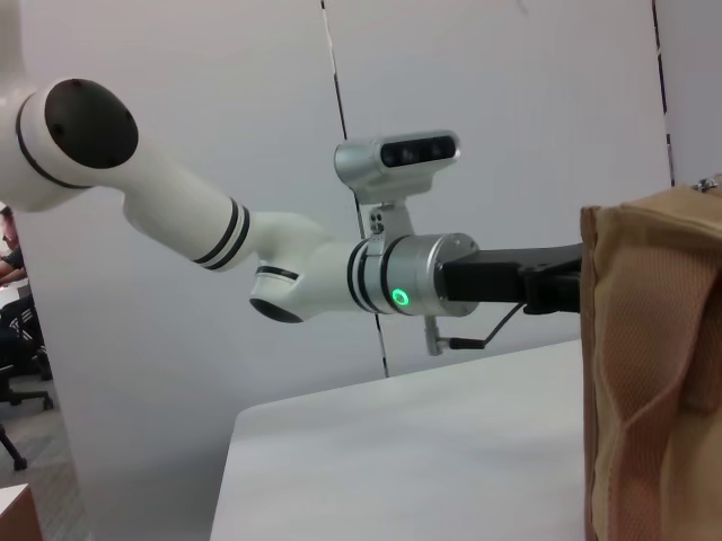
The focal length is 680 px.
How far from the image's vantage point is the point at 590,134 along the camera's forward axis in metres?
0.884

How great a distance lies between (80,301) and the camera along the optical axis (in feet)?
2.672

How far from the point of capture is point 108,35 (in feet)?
2.571

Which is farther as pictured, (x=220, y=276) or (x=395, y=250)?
(x=220, y=276)

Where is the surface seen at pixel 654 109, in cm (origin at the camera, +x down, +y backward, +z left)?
(-21.0, -89.0, -36.9)

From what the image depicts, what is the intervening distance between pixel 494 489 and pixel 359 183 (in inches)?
10.97

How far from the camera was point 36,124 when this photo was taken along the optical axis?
45.6cm

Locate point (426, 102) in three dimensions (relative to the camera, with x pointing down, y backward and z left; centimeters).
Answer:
(-21.1, -84.7, -7.2)

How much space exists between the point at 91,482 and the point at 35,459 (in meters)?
2.184

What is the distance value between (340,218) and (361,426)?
0.852 feet

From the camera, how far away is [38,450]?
9.295 feet

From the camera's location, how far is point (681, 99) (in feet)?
2.865

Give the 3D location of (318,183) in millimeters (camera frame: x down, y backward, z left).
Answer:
(-110, -841, 62)

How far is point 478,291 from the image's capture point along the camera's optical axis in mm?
481

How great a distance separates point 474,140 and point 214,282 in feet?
1.210

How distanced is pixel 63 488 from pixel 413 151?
234.5cm

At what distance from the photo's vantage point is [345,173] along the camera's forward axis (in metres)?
0.535

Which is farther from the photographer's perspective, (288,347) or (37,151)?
(288,347)

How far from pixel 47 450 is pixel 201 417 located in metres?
2.315

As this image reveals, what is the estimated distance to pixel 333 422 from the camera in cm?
77.4
